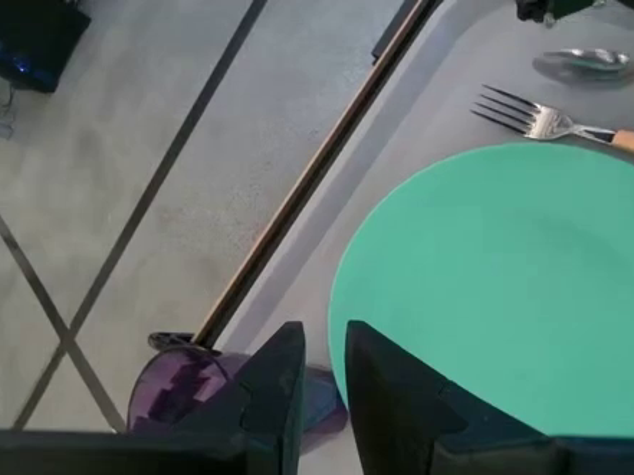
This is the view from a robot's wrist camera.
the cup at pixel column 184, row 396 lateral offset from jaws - Left: 6.8 cm.
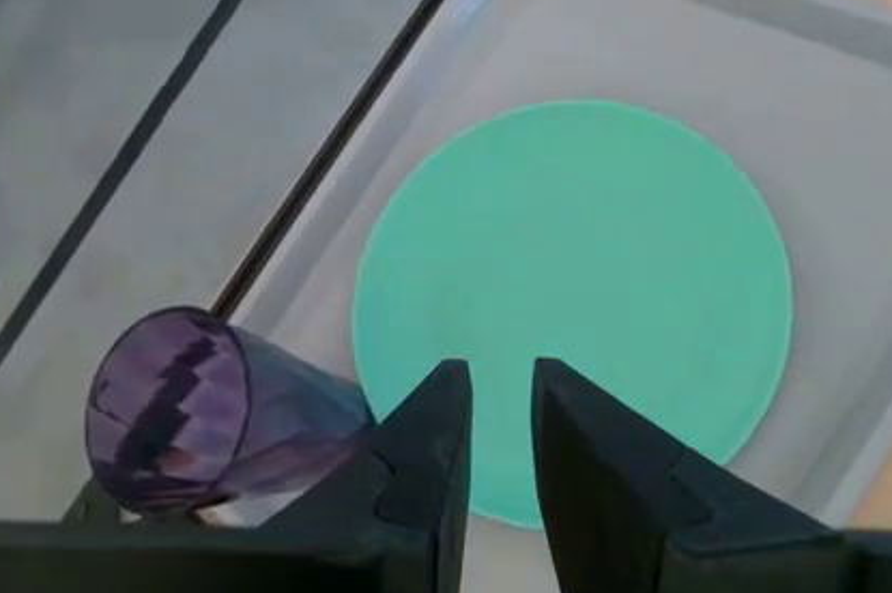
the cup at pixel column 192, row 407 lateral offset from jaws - Left: 13.0 cm.
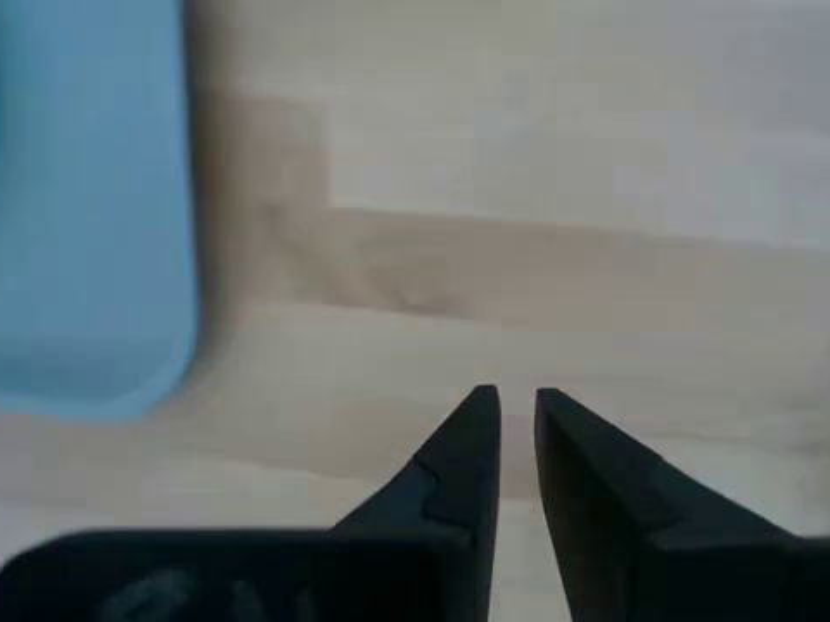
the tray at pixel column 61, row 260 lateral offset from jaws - Left: 22.4 cm.
